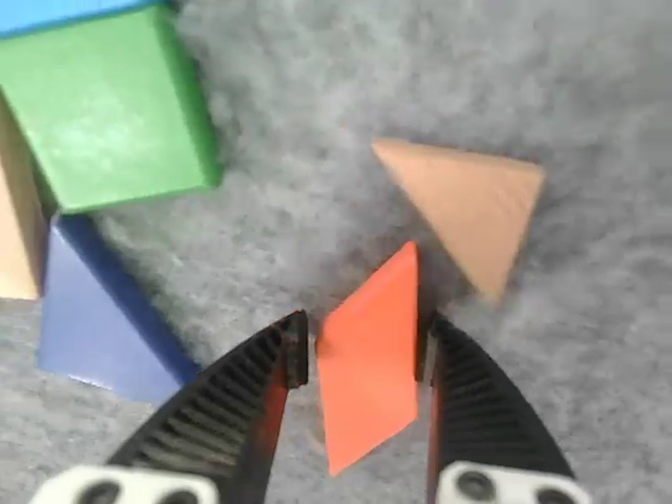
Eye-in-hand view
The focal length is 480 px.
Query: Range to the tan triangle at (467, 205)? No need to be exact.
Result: about 10 cm
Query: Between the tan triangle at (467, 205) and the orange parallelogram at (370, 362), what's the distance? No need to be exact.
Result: about 4 cm
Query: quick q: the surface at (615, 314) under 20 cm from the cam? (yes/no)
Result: yes
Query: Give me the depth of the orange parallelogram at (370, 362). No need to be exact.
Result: about 11 cm
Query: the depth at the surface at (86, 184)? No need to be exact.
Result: about 10 cm
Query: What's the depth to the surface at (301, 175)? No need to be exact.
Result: about 10 cm
